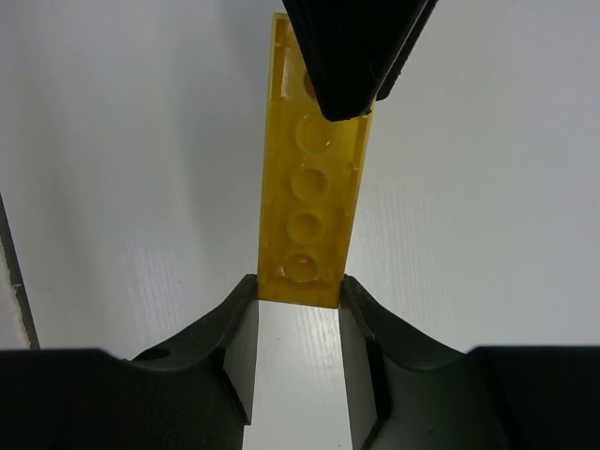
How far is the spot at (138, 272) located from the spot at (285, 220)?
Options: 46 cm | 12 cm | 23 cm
23 cm
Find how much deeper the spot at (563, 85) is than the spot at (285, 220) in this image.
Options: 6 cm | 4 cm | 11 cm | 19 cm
19 cm
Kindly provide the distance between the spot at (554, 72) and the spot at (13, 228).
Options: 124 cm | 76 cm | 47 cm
47 cm
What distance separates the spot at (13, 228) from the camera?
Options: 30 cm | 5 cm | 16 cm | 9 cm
30 cm
